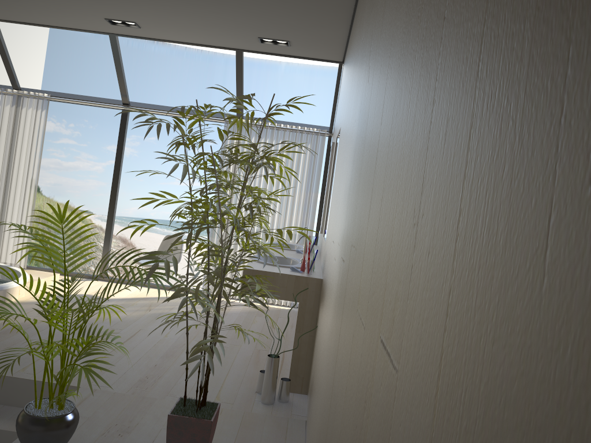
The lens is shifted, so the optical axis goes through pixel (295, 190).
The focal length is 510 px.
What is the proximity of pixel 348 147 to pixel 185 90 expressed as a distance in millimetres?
14537

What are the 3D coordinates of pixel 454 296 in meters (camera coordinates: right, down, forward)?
(0.14, 0.09, 0.46)

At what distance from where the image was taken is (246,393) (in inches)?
129

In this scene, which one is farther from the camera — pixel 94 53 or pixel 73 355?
pixel 94 53

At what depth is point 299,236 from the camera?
5.87 metres

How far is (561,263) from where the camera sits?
28cm

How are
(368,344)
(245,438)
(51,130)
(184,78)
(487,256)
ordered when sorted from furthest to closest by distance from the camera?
(184,78) > (51,130) > (245,438) > (368,344) > (487,256)

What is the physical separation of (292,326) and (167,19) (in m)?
3.18

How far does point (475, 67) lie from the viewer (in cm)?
49

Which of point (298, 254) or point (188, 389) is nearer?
point (188, 389)

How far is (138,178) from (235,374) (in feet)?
43.2

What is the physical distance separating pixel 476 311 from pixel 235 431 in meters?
2.68

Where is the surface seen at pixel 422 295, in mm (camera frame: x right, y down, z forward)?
(144, 118, 577)

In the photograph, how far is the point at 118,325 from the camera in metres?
4.38

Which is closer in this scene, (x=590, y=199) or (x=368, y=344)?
(x=590, y=199)

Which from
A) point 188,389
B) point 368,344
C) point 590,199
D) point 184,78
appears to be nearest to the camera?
point 590,199

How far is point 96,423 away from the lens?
2625mm

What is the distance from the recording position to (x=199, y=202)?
2299mm

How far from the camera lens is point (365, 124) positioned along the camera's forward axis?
1642 millimetres

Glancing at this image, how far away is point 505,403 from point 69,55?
53.8ft

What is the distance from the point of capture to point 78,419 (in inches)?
91.2

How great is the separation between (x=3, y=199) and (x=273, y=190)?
125 inches

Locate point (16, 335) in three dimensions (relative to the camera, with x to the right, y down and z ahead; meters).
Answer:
(-2.06, 1.07, 3.77)
